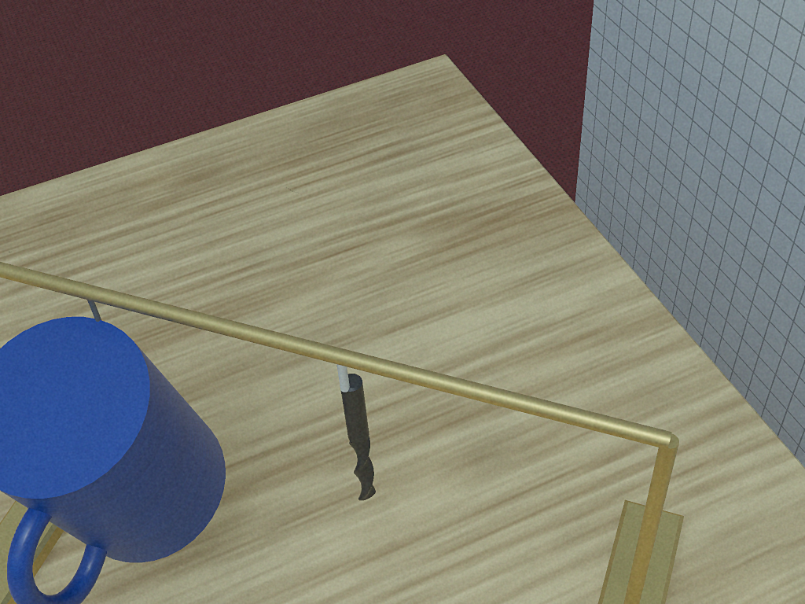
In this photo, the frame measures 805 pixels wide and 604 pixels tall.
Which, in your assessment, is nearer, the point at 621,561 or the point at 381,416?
the point at 621,561

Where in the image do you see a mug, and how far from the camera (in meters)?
(99, 452), 0.411 meters

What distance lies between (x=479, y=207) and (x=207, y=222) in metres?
0.182

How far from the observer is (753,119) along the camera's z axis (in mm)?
733

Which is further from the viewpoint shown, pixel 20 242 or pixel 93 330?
pixel 20 242

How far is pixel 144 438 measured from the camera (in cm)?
41.8

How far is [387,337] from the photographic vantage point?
63.7 cm

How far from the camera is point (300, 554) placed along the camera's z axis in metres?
0.543

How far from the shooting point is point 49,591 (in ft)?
1.760

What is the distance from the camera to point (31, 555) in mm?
423

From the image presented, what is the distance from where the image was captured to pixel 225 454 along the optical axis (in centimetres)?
58.7

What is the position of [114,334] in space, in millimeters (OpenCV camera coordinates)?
(-118, 13, 434)

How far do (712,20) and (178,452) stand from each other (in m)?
0.494

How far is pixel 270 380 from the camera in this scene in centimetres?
62.0

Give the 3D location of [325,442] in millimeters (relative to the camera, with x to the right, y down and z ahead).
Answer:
(-42, 78, 589)

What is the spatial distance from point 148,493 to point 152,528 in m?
0.030

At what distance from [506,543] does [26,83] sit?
86.50 inches

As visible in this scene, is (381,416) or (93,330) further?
(381,416)
